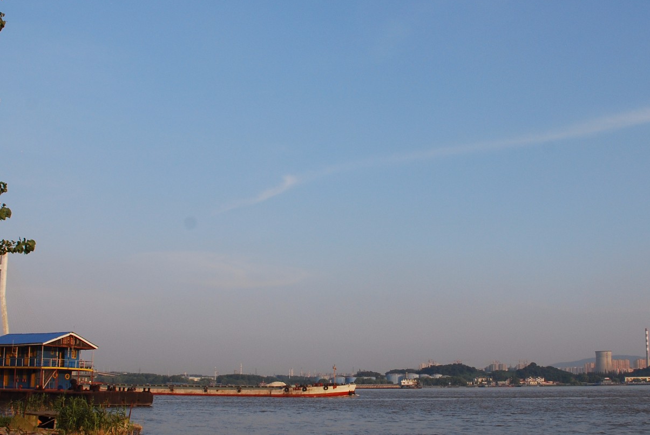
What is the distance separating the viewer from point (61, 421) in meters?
33.6

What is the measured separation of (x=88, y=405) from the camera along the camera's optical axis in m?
34.5

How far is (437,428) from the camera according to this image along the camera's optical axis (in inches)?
2101

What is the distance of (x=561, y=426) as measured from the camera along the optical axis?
5368 cm

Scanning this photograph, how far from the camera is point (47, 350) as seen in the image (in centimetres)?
7558

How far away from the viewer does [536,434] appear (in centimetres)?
4573

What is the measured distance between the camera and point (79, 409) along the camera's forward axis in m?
33.8

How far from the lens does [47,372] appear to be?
74973 millimetres

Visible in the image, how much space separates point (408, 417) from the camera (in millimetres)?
70165

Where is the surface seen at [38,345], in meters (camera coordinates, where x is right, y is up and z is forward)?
(-29.18, -13.04, 75.12)
